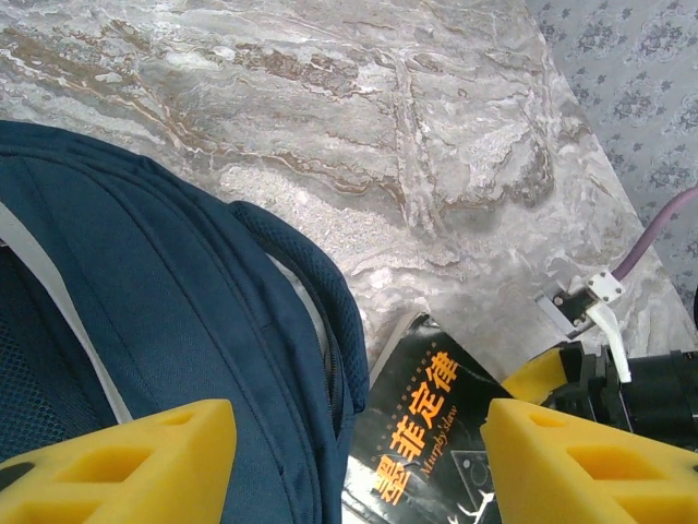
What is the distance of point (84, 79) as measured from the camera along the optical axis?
289mm

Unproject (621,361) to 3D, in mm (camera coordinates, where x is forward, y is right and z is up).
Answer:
(259, 168, -61)

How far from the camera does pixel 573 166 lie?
0.558 metres

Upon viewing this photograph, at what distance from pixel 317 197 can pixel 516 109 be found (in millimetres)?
328

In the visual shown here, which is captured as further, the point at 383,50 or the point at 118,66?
the point at 383,50

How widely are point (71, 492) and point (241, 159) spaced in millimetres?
296

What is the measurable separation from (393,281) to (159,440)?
30.5 cm

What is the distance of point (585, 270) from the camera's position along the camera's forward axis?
50.6 cm

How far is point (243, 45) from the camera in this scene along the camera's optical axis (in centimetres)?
36.2

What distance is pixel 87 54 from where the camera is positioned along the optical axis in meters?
0.295

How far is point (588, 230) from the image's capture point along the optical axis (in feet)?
1.750

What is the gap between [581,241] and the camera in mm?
521

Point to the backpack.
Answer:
(164, 328)

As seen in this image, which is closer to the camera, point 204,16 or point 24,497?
point 24,497

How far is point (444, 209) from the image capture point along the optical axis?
423 mm

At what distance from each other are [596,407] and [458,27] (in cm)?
46.4

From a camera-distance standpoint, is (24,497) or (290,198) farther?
(290,198)

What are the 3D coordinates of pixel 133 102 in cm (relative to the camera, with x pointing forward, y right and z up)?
(30.2, -15.1, 11.4)
